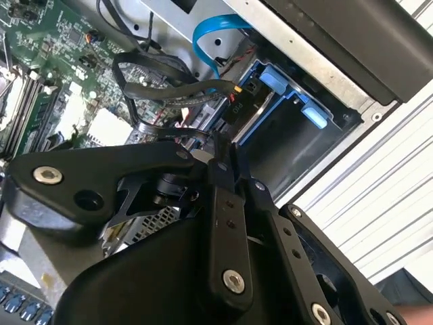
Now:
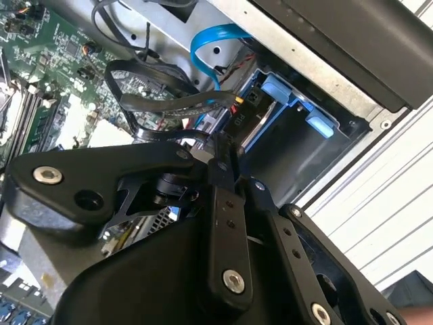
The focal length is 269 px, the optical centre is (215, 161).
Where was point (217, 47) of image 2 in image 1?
[218, 39]
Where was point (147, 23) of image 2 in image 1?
[151, 13]
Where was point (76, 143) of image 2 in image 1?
[75, 131]
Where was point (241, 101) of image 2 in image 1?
[240, 90]
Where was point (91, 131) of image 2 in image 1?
[91, 119]
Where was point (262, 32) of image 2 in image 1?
[262, 23]
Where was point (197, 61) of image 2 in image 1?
[198, 50]
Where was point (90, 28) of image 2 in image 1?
[93, 17]
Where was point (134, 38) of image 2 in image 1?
[136, 28]
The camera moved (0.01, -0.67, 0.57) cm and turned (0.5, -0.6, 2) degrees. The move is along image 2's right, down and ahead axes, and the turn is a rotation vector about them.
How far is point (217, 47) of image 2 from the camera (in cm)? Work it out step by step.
In image 1: (218, 39)
Lens distortion: small
Without the rotation = (218, 39) rotated by (-0.5, 0.6, -2) degrees = (217, 42)
Shift in y = 42 − 47 = -5 px, too small to triangulate
Depth by eye ≈ 19.5 cm
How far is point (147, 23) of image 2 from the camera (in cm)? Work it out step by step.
In image 1: (151, 13)
Lens distortion: small
Without the rotation = (151, 13) rotated by (-0.5, 0.6, -2) degrees = (149, 19)
Shift in y = 19 − 23 = -4 px, too small to triangulate
Depth by eye ≈ 26.8 cm
